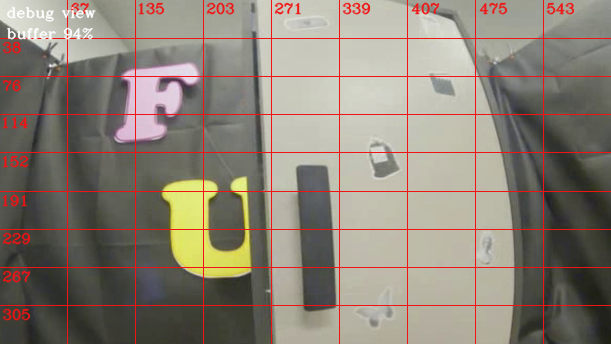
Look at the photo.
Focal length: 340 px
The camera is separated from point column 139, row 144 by 1.00 m.
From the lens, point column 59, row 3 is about 1.40 m away.
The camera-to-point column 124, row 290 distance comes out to 0.83 m.
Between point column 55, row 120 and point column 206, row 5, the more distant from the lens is point column 206, row 5.
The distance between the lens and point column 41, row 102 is 0.95 m.
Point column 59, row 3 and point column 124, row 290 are 1.99 m apart.
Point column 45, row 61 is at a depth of 0.98 m.
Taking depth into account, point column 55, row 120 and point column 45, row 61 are 0.34 m apart.
